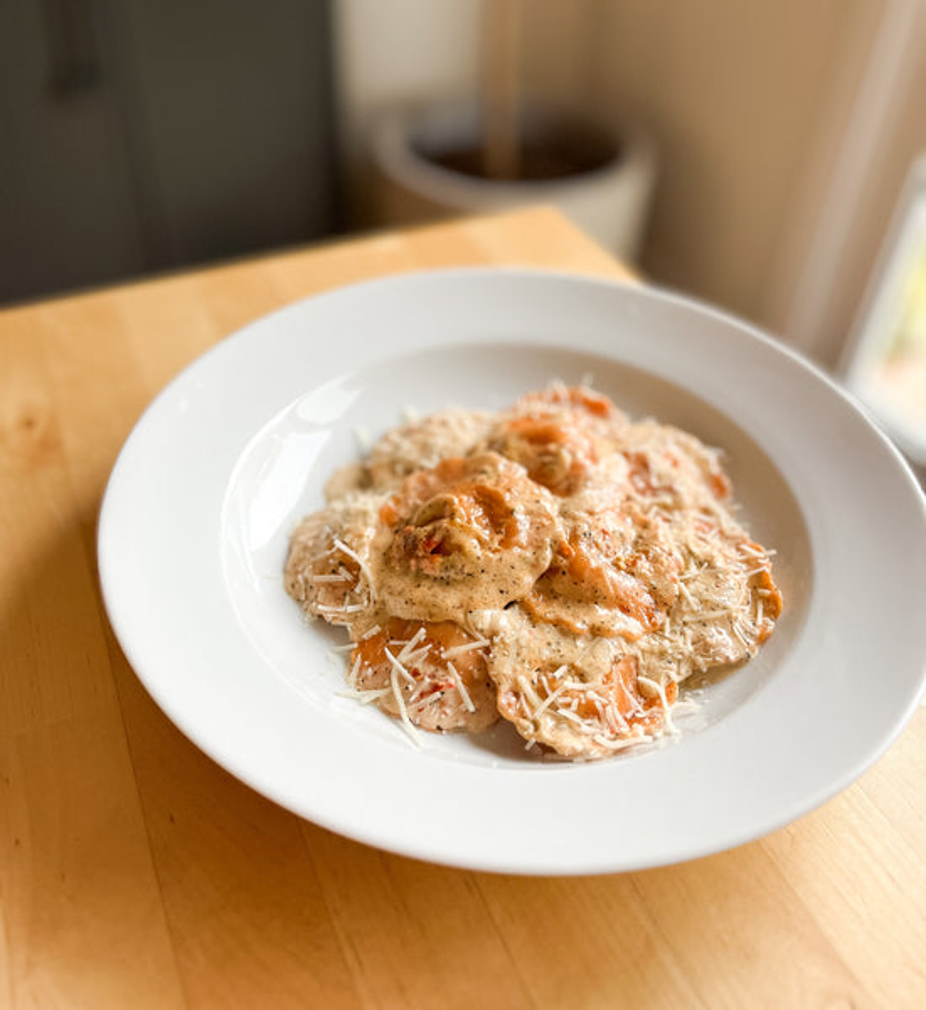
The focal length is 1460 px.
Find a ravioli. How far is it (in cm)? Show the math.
Pixel: (534, 573)
Edge pixels: (288, 563), (773, 579)
Apparent span = √((773 - 288)² + (579 - 563)²) = 485 px
Actual span ≈ 16.5 cm
Depth = focal length · actual span / apparent span = 1460 · 16.5 / 485 = 49.7 cm
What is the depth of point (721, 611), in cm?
49.4
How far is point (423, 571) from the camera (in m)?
0.490
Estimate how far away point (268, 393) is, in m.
0.539
